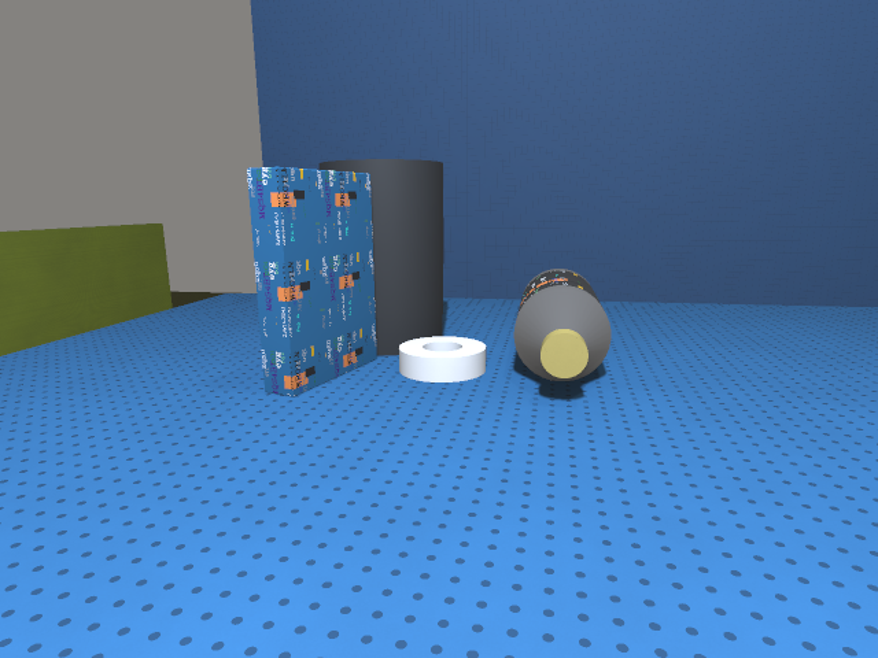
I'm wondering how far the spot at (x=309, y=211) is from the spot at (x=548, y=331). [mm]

183 mm.

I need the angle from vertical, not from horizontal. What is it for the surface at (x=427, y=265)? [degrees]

1 deg.

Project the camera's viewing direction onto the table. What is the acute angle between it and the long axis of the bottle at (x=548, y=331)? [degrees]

11 deg.

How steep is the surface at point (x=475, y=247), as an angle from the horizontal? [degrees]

90 deg.

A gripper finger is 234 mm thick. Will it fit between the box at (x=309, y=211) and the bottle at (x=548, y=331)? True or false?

False.

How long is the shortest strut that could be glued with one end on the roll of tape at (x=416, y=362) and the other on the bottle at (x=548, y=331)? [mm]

25 mm.

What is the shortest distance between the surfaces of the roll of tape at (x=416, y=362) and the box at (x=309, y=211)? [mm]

30 mm.

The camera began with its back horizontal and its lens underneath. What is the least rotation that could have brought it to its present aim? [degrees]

77 deg.

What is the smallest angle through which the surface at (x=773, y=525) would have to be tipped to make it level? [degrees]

0 deg.

